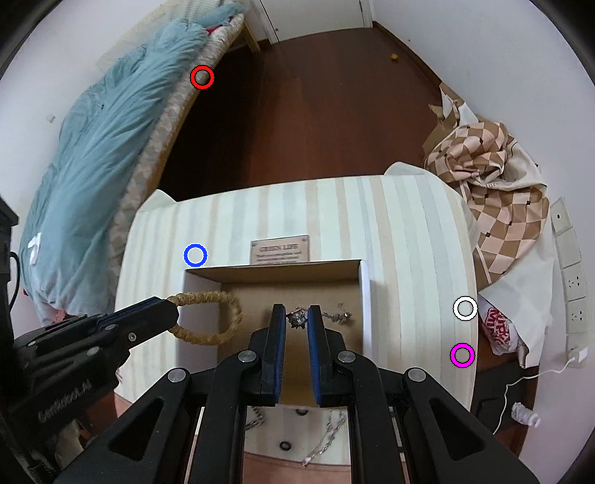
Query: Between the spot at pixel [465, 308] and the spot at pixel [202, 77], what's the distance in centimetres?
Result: about 109.2 centimeters
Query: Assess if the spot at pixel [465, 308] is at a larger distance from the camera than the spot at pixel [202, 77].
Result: no
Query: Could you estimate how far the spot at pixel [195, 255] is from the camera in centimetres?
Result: about 30.8 centimeters
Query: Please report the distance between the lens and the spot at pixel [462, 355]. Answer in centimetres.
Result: about 17.9 centimeters
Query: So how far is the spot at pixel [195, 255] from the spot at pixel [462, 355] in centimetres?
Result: about 36.3 centimeters
